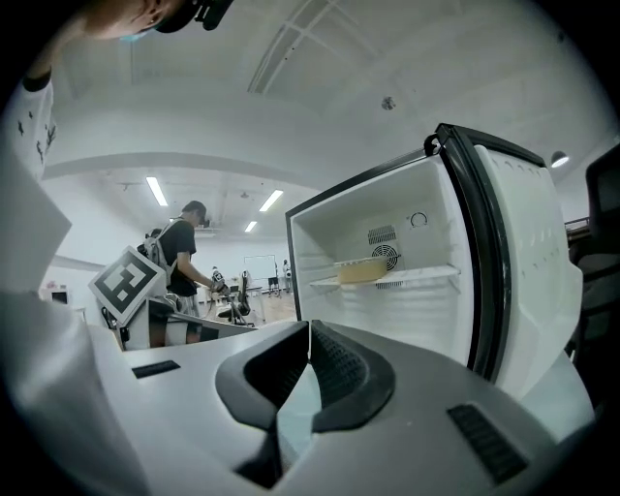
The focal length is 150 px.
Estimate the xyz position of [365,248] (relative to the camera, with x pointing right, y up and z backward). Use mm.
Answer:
(179, 5, -467)

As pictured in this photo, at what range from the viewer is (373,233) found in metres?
0.449

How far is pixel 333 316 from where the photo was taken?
0.463 meters

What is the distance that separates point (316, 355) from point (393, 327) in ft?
1.410

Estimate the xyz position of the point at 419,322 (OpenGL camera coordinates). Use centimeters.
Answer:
(31.6, -21.0, -34.6)

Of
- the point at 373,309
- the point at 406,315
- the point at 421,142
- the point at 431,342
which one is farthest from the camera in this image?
the point at 421,142

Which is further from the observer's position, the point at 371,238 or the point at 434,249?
the point at 371,238

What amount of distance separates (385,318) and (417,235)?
27.2cm

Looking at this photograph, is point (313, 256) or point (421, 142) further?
point (421, 142)

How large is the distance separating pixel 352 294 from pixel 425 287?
0.239 m

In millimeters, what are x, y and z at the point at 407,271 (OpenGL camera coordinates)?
(248, -56, -339)

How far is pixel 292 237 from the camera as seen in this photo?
0.404 meters

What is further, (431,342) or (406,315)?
(406,315)

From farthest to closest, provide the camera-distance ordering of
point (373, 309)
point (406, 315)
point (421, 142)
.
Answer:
point (421, 142)
point (373, 309)
point (406, 315)

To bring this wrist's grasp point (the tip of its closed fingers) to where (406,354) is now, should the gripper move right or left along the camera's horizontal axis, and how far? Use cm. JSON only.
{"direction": "right", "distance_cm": 5.4}

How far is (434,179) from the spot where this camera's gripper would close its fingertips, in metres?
0.313

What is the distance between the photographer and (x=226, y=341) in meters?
0.068

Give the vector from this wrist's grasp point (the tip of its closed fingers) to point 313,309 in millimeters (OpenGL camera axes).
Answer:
(13, -116, -295)

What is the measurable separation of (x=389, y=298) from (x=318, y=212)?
33.8 cm

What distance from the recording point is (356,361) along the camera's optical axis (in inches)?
2.35

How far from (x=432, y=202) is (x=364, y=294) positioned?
13.54 inches

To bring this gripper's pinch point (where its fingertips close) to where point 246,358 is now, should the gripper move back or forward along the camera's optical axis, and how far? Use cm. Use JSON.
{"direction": "back", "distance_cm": 5.1}

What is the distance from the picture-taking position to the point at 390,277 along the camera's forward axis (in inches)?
11.01

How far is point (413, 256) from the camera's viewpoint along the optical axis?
1.209 ft

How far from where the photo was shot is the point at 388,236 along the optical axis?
417 millimetres

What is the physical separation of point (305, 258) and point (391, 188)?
28.0 centimetres

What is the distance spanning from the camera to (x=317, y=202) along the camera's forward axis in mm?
343
